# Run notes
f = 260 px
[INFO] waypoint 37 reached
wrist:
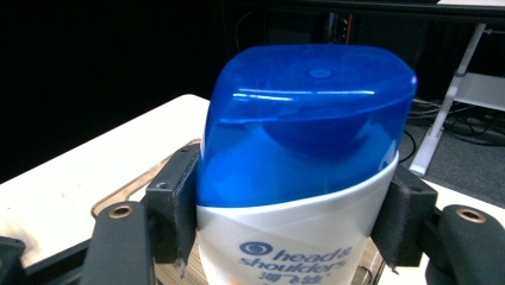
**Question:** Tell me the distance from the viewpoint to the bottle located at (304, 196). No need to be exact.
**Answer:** about 6 cm

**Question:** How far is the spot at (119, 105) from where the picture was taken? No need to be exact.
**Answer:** about 98 cm

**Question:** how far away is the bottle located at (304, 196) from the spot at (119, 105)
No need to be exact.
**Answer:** about 107 cm

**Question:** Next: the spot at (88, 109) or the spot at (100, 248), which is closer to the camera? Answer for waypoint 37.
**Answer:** the spot at (100, 248)

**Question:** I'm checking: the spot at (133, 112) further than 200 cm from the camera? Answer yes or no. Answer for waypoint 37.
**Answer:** no

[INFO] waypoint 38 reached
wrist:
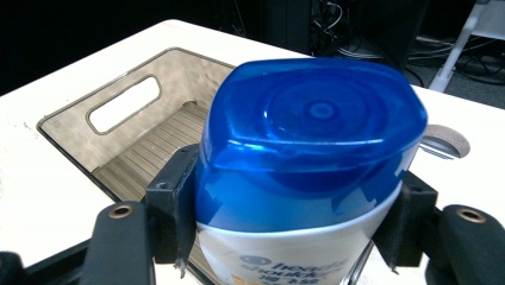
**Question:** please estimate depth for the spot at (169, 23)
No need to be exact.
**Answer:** about 53 cm

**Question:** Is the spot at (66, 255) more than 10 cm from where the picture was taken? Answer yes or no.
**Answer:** no

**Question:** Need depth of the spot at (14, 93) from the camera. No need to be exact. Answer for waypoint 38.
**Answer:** about 40 cm

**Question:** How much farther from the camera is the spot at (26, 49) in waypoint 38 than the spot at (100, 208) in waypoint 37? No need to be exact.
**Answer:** 48 cm

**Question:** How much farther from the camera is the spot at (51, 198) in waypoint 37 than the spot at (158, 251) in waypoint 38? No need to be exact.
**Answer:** 32 cm

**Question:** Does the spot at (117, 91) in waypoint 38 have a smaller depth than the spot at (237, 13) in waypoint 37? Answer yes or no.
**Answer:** yes

